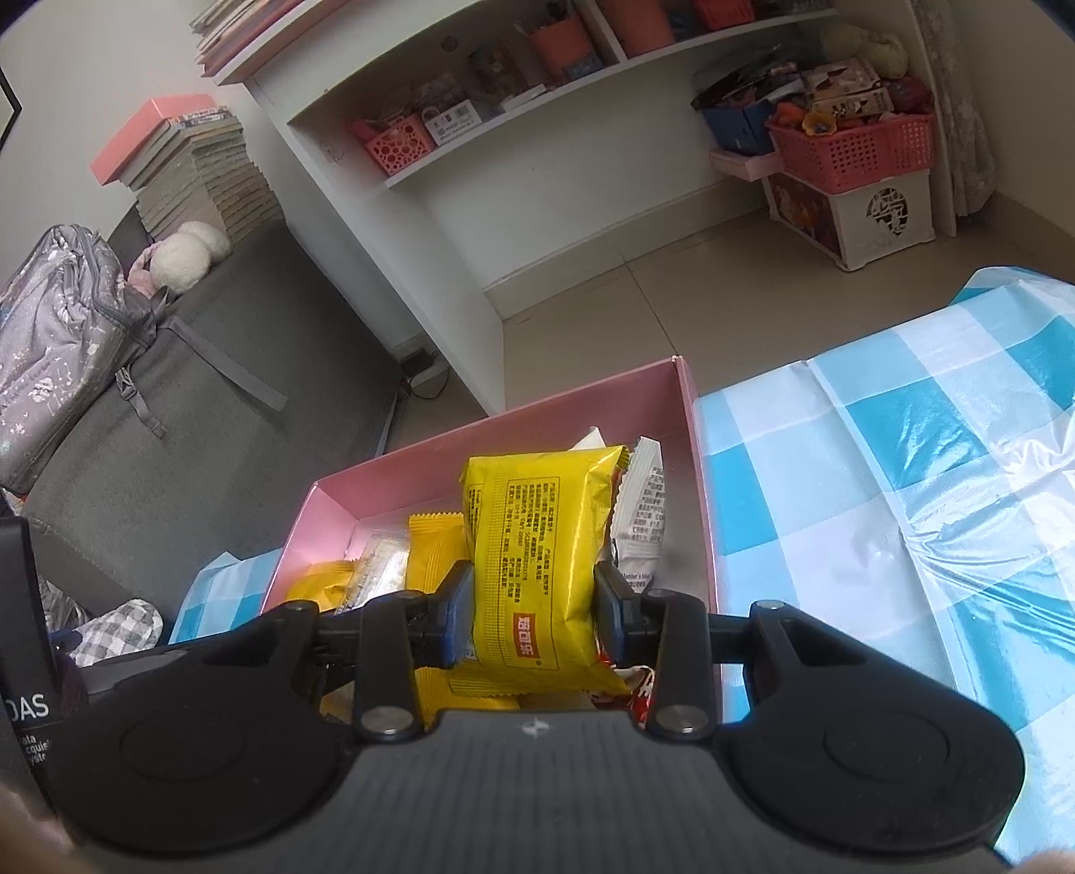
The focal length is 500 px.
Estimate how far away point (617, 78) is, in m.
0.815
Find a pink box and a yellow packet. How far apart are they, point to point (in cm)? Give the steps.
Pink box: pixel (647, 402), depth ≈ 23.4 cm
Yellow packet: pixel (535, 511), depth ≈ 13.7 cm
Offset across the image ≈ 6.7 cm
Depth offset = 23.4 − 13.7 = 9.7 cm
Distance = √(offset across the image² + depth offset²) = √(6.7² + 9.7²) = 11.8 cm
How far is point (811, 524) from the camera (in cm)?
18.2
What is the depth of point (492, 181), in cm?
96.5
